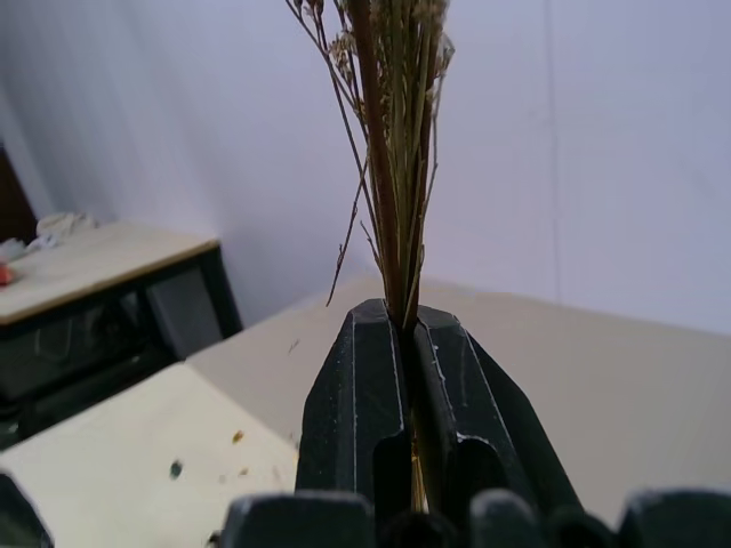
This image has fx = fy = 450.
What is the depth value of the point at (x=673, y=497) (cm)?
4.3 centimetres
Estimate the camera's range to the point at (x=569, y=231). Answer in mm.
549 millimetres
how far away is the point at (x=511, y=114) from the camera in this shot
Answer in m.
0.549 metres
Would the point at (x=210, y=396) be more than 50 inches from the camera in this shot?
no
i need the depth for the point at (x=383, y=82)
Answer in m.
0.077 metres
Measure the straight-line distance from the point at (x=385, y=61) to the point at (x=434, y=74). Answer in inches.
0.4 inches
